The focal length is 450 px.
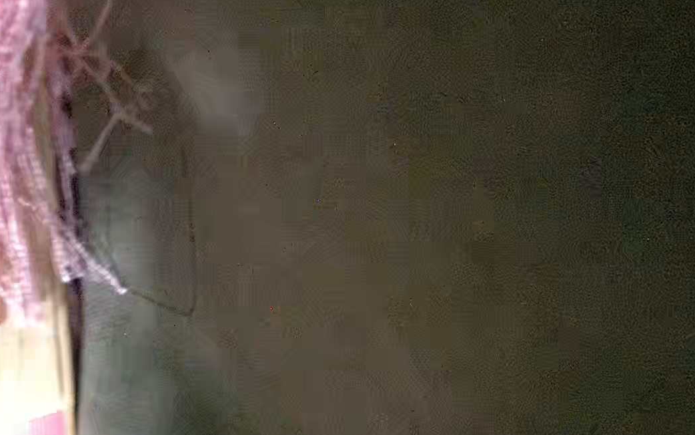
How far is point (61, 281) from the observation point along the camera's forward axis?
94 mm

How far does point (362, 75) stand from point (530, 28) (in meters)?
0.025

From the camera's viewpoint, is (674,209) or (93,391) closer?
(674,209)

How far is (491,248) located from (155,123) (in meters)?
0.070

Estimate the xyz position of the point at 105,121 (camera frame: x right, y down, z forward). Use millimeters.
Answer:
(-55, -21, 95)

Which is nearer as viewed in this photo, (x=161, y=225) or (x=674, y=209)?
(x=674, y=209)

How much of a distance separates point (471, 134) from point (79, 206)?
3.30 inches

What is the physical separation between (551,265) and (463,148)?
0.021 metres

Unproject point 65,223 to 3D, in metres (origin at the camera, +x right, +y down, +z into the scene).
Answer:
(-0.066, 0.001, 0.094)

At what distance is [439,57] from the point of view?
8.4 centimetres

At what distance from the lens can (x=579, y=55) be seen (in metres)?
0.079

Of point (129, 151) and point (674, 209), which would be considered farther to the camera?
point (129, 151)

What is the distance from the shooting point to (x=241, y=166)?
92 mm

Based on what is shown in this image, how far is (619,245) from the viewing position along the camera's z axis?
0.250 feet

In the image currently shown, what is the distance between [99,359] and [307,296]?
0.055 m

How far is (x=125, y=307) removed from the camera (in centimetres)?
9.6

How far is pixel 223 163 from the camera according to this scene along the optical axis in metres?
0.093

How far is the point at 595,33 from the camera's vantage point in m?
0.078

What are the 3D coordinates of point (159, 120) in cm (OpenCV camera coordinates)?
(-4.1, -2.0, 9.5)

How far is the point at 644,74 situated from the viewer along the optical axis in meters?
0.077
